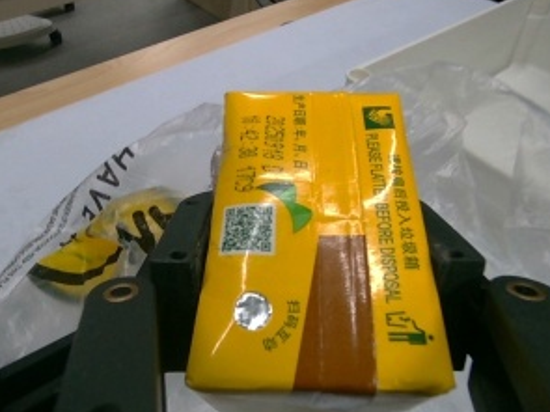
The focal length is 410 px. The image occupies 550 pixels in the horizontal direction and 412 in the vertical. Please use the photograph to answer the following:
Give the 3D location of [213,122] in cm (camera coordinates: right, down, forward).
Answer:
(-3.7, -5.1, 24.2)

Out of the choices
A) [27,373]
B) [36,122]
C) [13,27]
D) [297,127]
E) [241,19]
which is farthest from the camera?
[13,27]

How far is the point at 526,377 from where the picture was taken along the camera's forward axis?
5.6 centimetres

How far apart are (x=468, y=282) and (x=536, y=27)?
481 mm

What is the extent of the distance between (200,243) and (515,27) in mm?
484

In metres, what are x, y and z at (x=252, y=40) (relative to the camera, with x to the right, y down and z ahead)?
(-0.029, -0.209, 0.504)

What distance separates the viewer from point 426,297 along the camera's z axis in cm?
7.5

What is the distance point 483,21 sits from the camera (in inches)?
15.20

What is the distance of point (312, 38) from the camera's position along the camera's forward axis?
0.510 meters

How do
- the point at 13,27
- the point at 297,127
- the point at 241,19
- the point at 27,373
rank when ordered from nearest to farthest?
the point at 27,373 → the point at 297,127 → the point at 241,19 → the point at 13,27

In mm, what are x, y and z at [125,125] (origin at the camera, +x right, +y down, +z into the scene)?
(-146, -79, 389)

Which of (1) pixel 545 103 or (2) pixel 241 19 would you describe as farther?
(2) pixel 241 19

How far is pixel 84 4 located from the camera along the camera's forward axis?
198.0 centimetres

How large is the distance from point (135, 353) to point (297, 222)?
40 millimetres

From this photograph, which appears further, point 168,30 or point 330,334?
point 168,30

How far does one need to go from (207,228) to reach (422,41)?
32.3 cm

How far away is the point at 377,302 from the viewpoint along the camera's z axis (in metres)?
0.074

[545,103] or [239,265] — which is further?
[545,103]

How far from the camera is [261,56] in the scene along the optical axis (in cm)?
47.7

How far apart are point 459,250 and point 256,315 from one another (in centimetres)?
4.0

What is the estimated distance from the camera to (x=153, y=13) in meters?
1.919

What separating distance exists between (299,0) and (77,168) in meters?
0.450

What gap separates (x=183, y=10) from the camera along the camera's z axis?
195.4 centimetres
